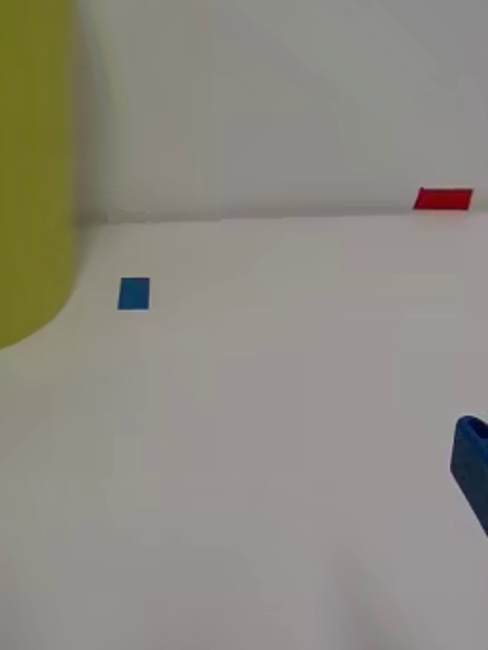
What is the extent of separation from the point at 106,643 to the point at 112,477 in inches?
3.15

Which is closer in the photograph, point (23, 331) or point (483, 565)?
point (483, 565)

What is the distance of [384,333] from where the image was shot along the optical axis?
0.445m

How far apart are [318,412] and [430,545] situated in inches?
3.45

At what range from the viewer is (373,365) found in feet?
1.369

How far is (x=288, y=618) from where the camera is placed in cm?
28.6

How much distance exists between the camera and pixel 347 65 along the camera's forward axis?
1.703 ft

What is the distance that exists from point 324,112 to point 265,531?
0.329 metres

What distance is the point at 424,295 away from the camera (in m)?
0.482

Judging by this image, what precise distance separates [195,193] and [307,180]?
86 mm

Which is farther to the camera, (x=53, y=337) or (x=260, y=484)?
(x=53, y=337)

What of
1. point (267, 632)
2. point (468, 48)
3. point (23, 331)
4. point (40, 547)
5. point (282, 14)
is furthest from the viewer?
point (468, 48)

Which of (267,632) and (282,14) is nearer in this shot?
(267,632)

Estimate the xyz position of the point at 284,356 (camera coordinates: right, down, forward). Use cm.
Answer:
(2.2, 1.6, 42.2)

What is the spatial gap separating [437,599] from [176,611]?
0.097m

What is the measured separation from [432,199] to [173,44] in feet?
0.782

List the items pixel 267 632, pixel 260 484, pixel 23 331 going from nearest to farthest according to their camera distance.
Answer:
pixel 267 632, pixel 260 484, pixel 23 331

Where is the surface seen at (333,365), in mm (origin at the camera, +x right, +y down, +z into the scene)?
(48, 21, 416)

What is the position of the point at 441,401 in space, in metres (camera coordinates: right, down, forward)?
(0.100, 0.038, 0.395)

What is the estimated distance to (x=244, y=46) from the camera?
0.500 metres

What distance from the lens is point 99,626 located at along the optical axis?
27.8 cm

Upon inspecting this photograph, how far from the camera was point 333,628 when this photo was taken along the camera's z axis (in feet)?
0.933

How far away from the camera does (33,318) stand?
1.391 feet
